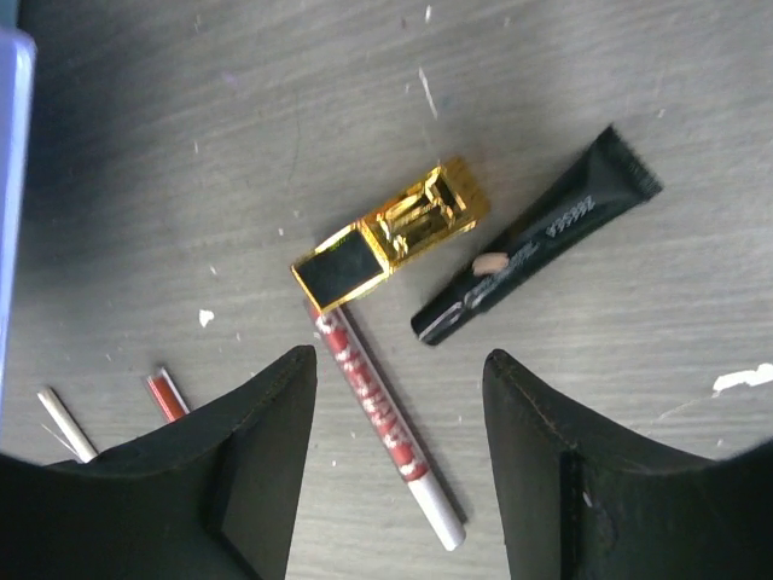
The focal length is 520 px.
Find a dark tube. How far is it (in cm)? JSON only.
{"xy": [606, 184], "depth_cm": 15.9}
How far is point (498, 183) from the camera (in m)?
0.185
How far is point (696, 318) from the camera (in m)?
0.178
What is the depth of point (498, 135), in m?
0.178
